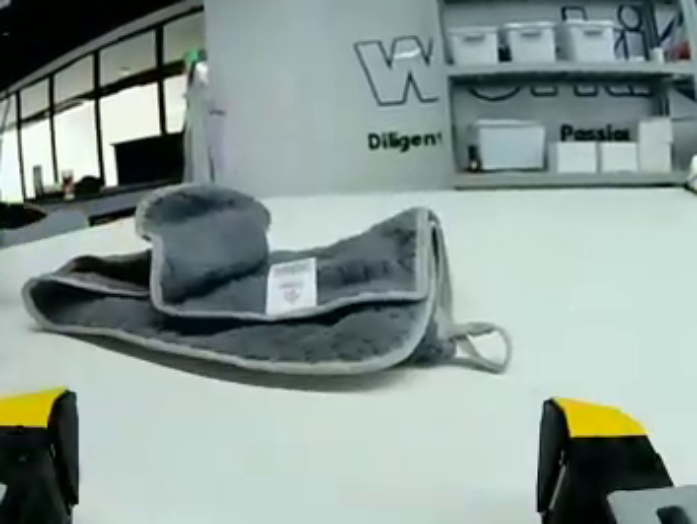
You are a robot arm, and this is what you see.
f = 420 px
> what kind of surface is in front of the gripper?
plain white tabletop
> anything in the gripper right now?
No, the jaws are open and not holding anything.
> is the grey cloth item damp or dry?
Can't tell from the photo whether it's damp or dry.
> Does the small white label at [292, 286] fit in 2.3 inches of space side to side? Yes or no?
yes
